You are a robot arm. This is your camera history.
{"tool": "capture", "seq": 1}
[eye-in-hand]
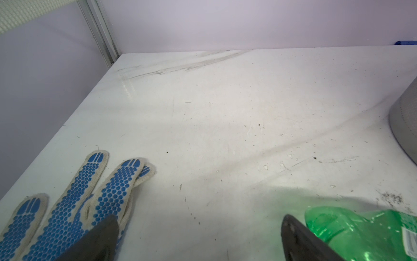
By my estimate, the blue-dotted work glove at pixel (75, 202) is 0.159 m from the camera.
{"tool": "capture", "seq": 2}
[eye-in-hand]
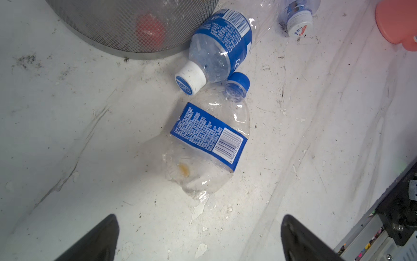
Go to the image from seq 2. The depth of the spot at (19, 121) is 0.158 m.
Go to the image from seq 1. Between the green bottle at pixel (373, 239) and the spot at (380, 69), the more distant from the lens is the spot at (380, 69).
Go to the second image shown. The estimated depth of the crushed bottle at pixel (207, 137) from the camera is 0.185 m.
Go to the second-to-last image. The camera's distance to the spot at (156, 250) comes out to 0.137 m.
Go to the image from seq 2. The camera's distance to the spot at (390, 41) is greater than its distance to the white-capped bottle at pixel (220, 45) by 0.196 m.
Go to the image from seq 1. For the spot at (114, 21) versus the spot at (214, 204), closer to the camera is the spot at (214, 204).
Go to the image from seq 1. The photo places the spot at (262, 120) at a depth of 0.231 m.
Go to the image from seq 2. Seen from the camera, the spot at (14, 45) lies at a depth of 0.165 m.
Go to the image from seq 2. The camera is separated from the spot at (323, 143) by 0.275 m.
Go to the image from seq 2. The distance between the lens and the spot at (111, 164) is 0.179 m.
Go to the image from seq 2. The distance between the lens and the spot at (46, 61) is 0.172 m.
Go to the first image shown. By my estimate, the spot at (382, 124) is 0.217 m from the camera.
